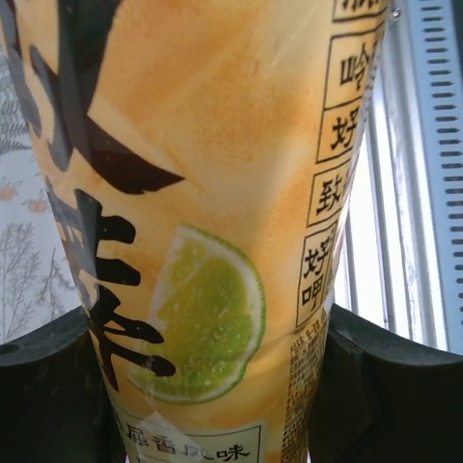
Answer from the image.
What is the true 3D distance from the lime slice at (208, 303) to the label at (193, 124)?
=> 30 millimeters.
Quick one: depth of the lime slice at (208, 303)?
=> 65 millimeters.
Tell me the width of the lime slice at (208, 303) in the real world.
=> 21 millimeters.
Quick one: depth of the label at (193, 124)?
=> 51 millimeters.
